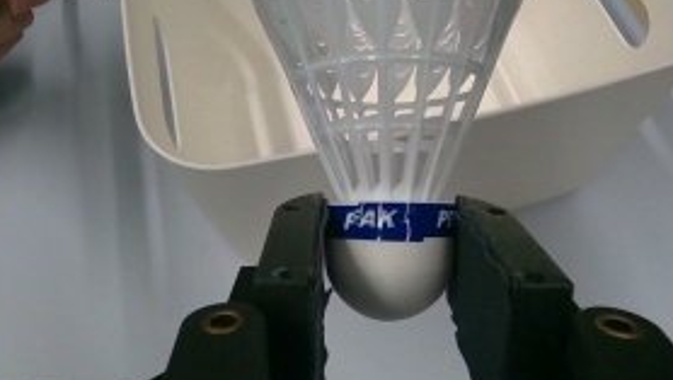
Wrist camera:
From the camera, how far is pixel (504, 228)? Use m. Leave out the unit.
0.086
Is pixel (219, 102) nearer than 0.2m to the camera or not?
no
What's the range from the camera to the white shuttlecock at (393, 64)? Use m. Leave out the unit.
0.081
In terms of distance to the camera, which is greater: pixel (209, 197) or pixel (352, 281)?
pixel (209, 197)
What's the range from the camera to the white bin at (659, 90)? Use m. Leave out the unit.
0.235
Seen from the camera, which is farther off, pixel (383, 151) or pixel (521, 165)?
pixel (521, 165)
For this image, determine the depth of pixel (6, 100). Use m. Leave out the unit.
0.397
